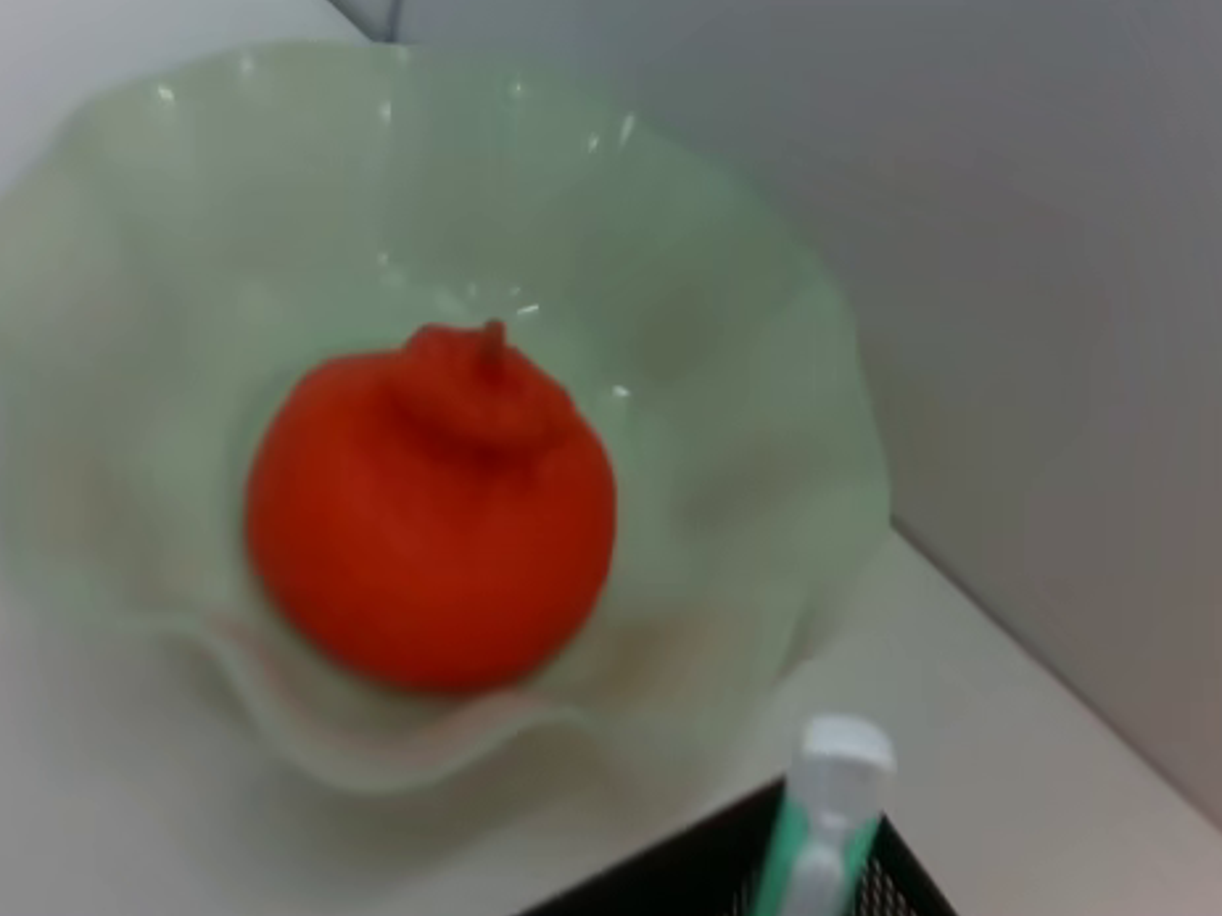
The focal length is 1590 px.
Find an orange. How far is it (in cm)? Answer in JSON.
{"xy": [431, 513], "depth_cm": 34.3}
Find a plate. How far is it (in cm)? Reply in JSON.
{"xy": [801, 405], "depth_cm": 39.9}
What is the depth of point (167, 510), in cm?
37.5
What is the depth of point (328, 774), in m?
0.300
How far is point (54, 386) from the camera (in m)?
0.354
